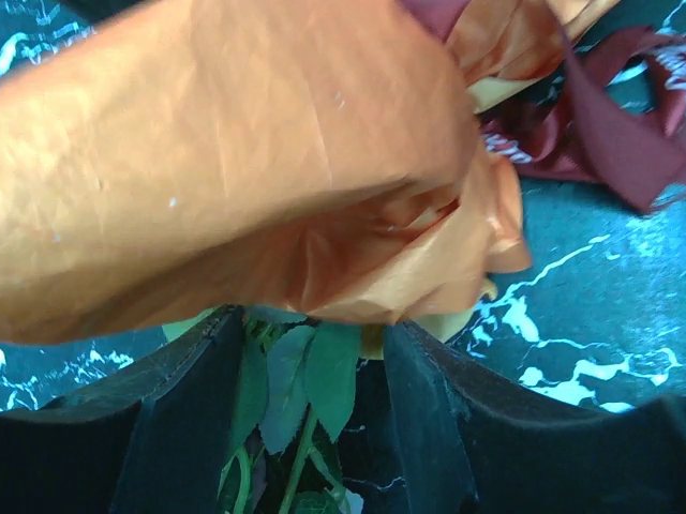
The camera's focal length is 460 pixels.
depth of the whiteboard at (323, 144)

not in view

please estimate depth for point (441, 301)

133 mm

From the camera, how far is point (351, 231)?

120 mm

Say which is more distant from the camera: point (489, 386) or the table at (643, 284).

the table at (643, 284)

